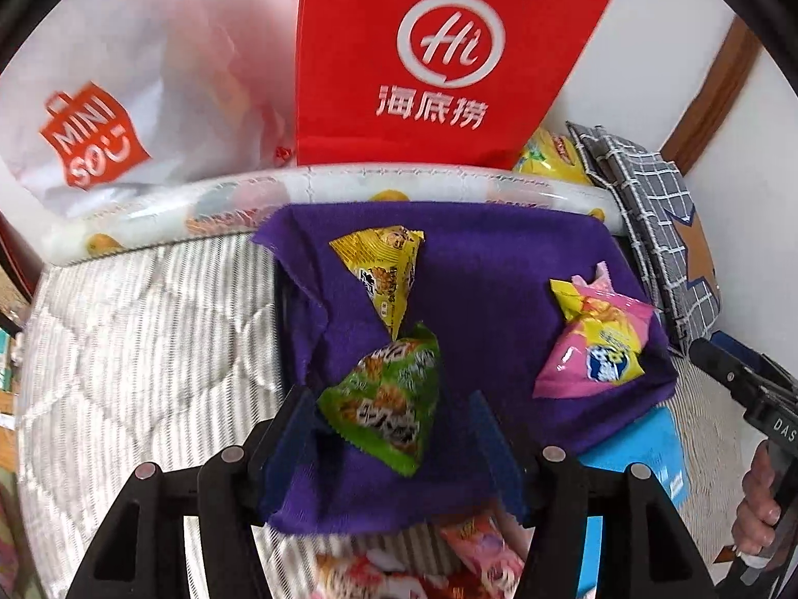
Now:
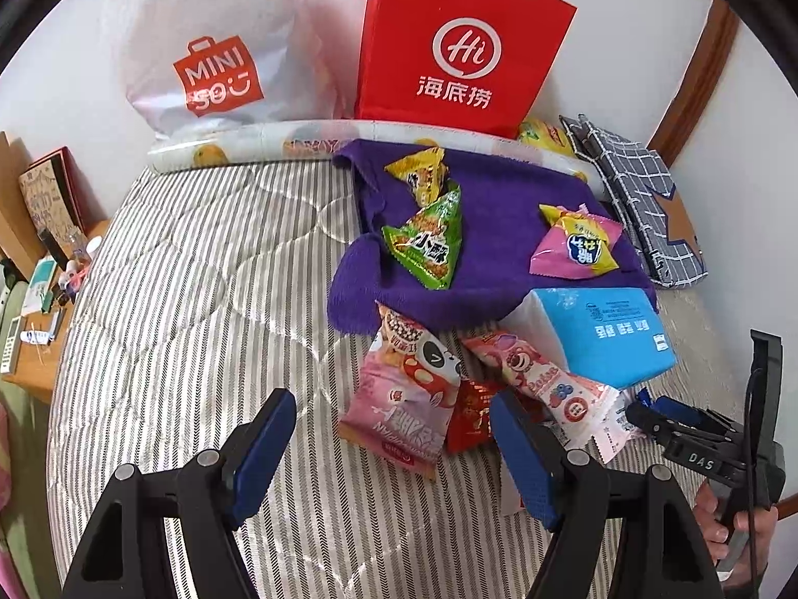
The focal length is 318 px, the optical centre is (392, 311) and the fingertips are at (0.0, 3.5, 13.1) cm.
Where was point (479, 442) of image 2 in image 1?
out of view
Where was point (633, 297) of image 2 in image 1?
[658, 435]
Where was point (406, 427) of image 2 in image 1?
out of view
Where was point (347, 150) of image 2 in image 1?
[269, 233]
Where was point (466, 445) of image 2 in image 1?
out of view
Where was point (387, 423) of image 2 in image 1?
out of view
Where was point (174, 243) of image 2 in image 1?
[82, 389]
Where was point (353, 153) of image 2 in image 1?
[276, 241]
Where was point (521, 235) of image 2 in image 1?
[524, 332]
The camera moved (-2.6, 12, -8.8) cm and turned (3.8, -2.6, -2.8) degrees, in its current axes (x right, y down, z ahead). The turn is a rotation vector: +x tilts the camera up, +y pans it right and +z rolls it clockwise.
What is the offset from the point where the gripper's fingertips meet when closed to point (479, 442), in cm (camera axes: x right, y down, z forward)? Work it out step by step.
Same point in image 1: out of view, so can't triangulate
Estimated depth ≈ 18.5 cm
Right of the camera ≈ 5.6 cm
Down from the camera ≈ 8.4 cm
Offset = (right, down, depth) - fingertips = (5.6, 8.4, 18.5) - (0.0, 3.5, 13.1) = (5.6, 4.9, 5.4) cm
Between the fingers? no
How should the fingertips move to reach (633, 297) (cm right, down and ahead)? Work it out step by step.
Same point in image 1: (658, 435)
Lens distortion: too large to triangulate
Estimated depth ≈ 22.5 cm
Right of the camera ≈ 21.7 cm
Down from the camera ≈ -1.2 cm
Offset = (right, down, depth) - fingertips = (21.7, -1.2, 22.5) - (0.0, 3.5, 13.1) = (21.7, -4.7, 9.4) cm
Between the fingers? no
